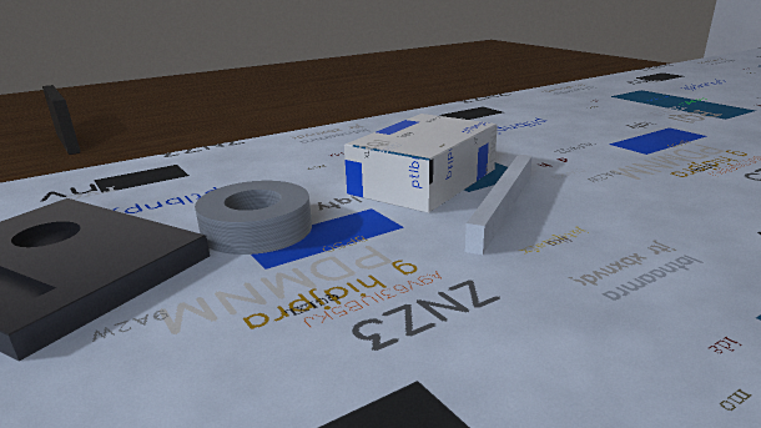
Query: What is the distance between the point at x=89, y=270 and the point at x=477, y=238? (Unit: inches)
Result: approximately 7 inches
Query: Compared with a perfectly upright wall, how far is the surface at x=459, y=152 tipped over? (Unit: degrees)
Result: approximately 1°
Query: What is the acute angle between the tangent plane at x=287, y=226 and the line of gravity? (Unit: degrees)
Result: approximately 0°
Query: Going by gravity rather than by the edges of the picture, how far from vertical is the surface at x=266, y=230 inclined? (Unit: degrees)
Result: approximately 0°
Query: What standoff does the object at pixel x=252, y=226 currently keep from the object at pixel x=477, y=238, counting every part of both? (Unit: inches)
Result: approximately 4 inches
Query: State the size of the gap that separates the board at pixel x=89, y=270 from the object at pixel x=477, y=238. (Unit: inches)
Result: approximately 5 inches
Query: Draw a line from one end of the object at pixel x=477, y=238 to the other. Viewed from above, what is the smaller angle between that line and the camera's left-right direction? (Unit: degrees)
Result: approximately 66°
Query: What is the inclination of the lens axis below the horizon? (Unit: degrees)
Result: approximately 23°
